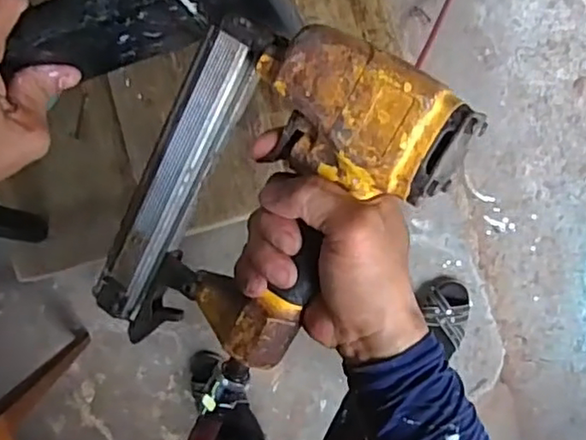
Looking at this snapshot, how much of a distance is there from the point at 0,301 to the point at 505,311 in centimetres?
110.0

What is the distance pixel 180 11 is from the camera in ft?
1.232

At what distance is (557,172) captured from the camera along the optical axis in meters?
1.299

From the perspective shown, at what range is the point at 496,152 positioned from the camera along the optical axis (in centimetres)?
131.1

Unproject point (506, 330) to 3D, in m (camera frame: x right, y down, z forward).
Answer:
(0.479, 0.248, 1.331)

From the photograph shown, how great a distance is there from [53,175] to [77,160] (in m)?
0.036

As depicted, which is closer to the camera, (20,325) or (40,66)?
(40,66)

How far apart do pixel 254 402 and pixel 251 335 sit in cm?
94.8

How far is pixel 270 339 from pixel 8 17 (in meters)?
0.234

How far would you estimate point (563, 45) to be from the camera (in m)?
1.290

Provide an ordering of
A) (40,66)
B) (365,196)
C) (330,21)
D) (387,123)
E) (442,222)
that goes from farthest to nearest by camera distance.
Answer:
(442,222), (330,21), (40,66), (365,196), (387,123)

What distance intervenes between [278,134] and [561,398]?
1.227 metres

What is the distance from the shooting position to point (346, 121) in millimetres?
315

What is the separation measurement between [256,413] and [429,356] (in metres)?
0.986

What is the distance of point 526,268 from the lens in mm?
1316

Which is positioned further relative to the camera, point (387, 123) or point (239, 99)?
point (239, 99)

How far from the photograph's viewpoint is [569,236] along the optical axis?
51.23 inches

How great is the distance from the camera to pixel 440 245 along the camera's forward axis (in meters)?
1.229

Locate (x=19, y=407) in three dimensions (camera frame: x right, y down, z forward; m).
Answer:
(-0.448, 0.309, 1.026)

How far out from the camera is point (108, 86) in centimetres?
80.6

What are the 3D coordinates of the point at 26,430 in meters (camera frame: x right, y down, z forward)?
(-0.556, 0.441, 1.302)

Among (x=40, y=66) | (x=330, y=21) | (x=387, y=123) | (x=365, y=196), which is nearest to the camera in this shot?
(x=387, y=123)

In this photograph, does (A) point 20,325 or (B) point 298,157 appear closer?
(B) point 298,157
